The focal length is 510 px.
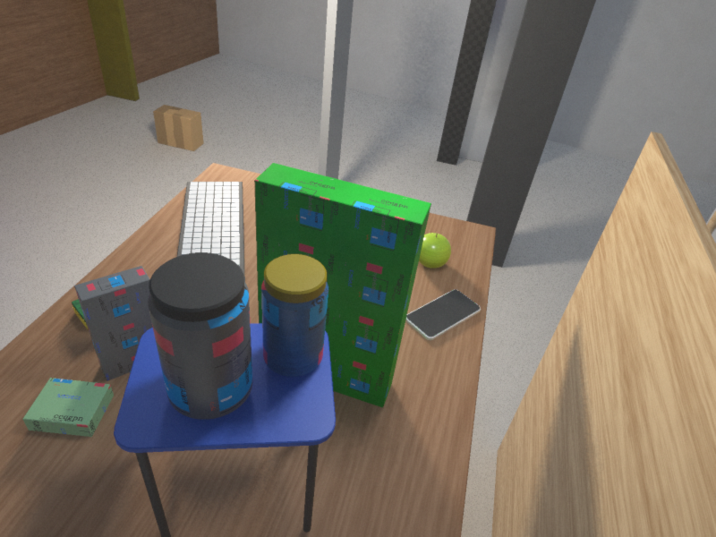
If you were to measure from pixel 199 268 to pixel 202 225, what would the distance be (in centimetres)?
68.0

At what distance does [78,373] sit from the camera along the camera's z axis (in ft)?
2.593

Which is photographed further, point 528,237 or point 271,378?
point 528,237

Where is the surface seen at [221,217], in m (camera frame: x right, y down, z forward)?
(-0.300, -0.113, 1.131)

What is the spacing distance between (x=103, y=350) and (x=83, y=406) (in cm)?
8.1

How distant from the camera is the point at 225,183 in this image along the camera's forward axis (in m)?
1.235

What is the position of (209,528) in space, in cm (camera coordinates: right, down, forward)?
(-18.2, 32.0, 63.3)

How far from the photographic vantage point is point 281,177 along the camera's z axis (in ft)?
2.074

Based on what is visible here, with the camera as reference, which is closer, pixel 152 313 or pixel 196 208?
pixel 152 313

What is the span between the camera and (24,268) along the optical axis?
220.7 centimetres

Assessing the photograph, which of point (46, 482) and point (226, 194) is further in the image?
point (226, 194)

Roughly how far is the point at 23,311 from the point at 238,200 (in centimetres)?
136.9

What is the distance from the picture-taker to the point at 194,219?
111.3 centimetres

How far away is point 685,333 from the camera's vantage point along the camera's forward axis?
69.8cm

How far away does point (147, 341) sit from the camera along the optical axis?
0.572 meters

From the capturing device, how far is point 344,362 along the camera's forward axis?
764mm

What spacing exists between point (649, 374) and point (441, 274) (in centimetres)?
42.5
